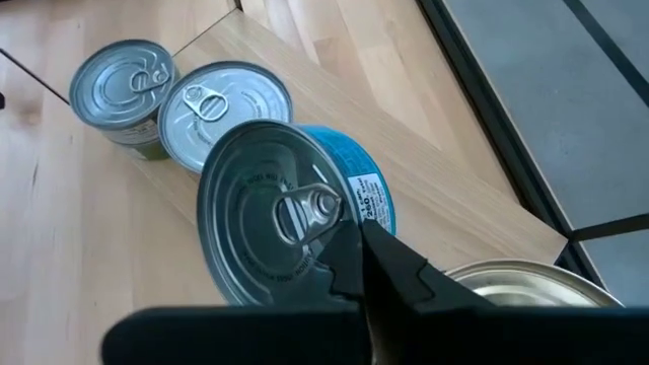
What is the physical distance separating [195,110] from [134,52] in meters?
0.116

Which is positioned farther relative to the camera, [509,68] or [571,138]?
[509,68]

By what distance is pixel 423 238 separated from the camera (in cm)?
27.0

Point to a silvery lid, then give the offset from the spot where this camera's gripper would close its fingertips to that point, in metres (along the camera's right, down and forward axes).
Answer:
(266, 228), offset (-0.033, 0.000, 0.022)

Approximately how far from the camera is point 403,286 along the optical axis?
2.54 inches

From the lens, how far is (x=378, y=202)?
12.2 cm

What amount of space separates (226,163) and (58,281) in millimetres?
293

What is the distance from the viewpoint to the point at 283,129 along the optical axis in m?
0.123

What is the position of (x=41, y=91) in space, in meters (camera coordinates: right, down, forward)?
(-0.344, -0.110, 0.399)

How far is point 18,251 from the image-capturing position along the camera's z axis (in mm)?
322

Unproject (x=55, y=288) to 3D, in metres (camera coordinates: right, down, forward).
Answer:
(-0.252, 0.101, 0.308)

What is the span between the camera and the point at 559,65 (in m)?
1.399

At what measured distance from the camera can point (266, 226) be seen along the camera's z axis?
5.15 inches

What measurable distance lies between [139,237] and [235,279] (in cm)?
23.9

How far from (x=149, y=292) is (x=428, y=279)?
31.1 centimetres

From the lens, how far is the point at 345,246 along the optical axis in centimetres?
8.4

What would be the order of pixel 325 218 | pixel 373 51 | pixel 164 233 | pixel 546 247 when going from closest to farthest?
pixel 325 218, pixel 546 247, pixel 164 233, pixel 373 51

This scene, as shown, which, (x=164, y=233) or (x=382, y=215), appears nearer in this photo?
(x=382, y=215)
